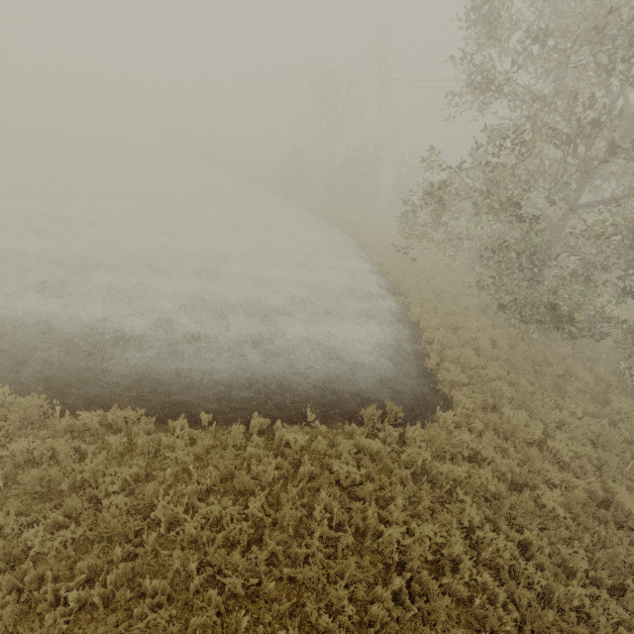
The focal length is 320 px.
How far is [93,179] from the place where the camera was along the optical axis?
23781 mm

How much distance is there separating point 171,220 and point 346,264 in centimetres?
1104

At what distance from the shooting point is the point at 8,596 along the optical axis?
4.05 metres

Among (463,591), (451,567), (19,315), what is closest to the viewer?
(463,591)

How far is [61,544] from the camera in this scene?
4.56 m

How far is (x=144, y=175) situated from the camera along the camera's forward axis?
2766 cm

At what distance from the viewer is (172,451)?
6.40m

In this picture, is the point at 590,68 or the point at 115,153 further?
the point at 115,153

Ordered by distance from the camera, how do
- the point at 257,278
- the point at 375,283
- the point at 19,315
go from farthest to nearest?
1. the point at 375,283
2. the point at 257,278
3. the point at 19,315

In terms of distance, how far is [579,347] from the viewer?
41.6 ft

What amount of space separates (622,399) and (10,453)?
15746 millimetres

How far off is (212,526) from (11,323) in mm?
8158

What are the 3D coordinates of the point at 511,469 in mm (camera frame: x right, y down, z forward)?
(4454, 3480, 7254)

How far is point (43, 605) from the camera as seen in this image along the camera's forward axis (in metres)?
3.97

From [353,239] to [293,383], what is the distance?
15.2 m

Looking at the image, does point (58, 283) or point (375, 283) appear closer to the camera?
point (58, 283)

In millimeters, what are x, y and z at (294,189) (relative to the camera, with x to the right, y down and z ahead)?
(-2097, -11978, 29828)

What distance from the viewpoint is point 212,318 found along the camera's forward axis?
10.9 metres

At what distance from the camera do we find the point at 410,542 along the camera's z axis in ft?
17.7

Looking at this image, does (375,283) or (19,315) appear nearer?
(19,315)
